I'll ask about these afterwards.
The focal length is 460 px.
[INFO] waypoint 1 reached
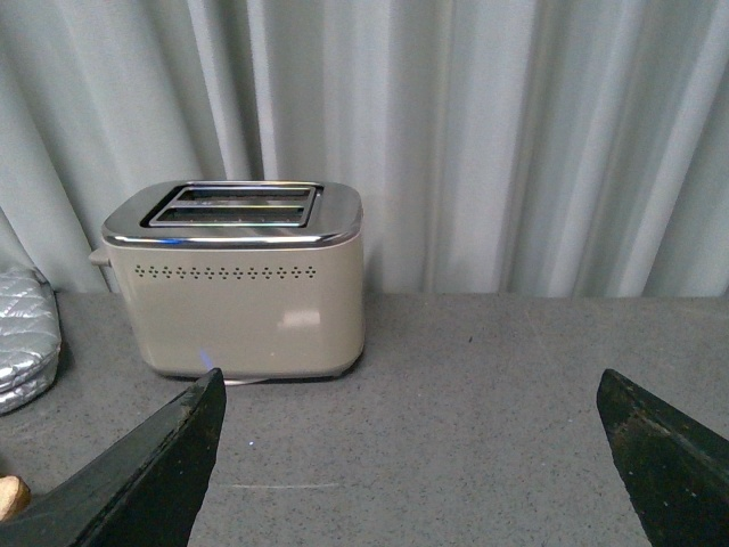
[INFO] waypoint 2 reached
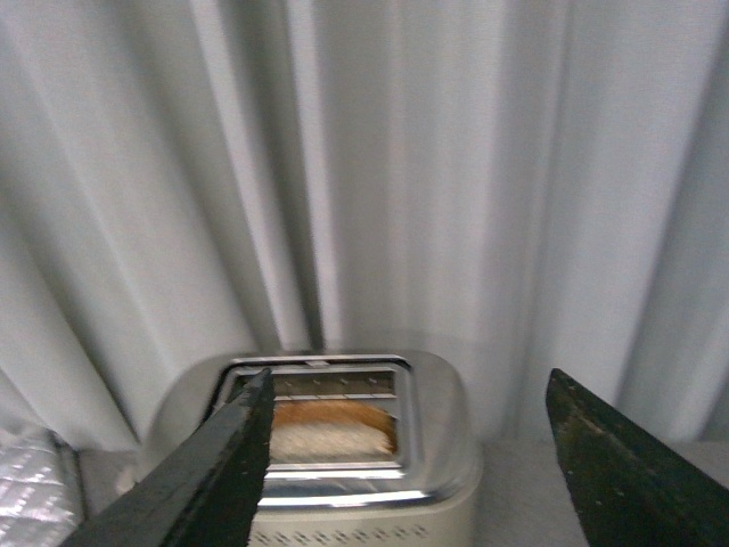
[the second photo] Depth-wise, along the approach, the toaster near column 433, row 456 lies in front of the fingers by 13.3 cm.
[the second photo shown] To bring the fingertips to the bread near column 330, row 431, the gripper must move 3.2 cm left, 17.2 cm down and 13.7 cm forward.
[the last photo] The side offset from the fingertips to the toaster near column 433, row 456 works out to 3.9 cm right.
